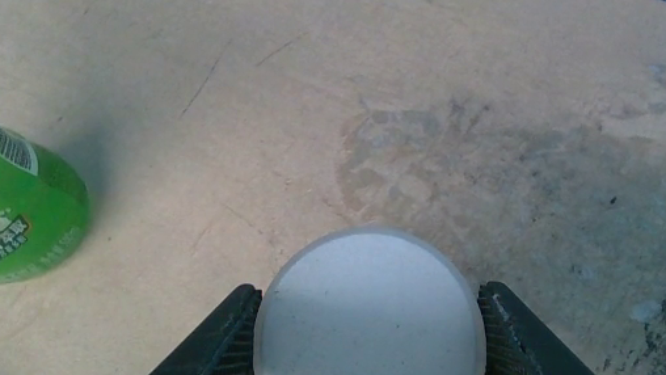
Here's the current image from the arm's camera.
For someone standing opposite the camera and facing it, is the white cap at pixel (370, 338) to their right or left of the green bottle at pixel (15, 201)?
left

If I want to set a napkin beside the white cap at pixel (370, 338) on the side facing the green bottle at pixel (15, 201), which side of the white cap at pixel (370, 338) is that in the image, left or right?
left

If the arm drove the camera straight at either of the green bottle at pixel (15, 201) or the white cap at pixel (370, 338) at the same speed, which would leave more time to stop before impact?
the green bottle

